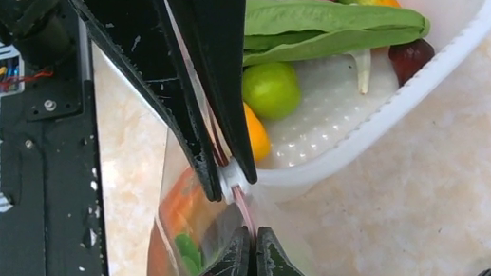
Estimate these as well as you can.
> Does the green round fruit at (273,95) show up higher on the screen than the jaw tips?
yes
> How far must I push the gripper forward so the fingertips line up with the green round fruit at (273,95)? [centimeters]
27.0
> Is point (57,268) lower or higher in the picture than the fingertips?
lower
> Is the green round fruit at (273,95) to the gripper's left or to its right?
right
